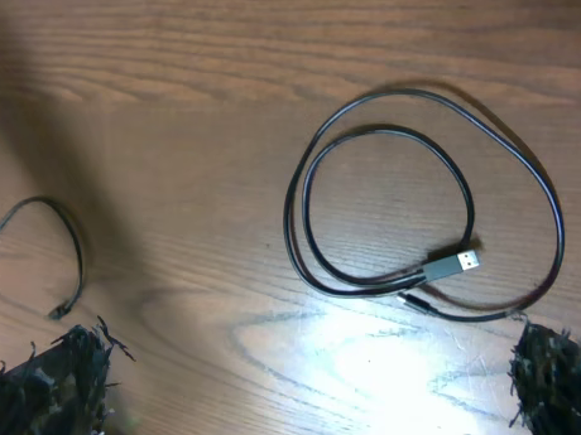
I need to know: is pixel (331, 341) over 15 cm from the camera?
Yes

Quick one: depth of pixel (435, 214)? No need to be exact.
Roughly 32 cm from the viewpoint.

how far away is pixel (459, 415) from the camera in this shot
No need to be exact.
Its depth is about 32 cm.

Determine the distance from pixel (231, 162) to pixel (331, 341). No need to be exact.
My estimate is 18 cm.

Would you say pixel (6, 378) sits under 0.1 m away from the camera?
Yes

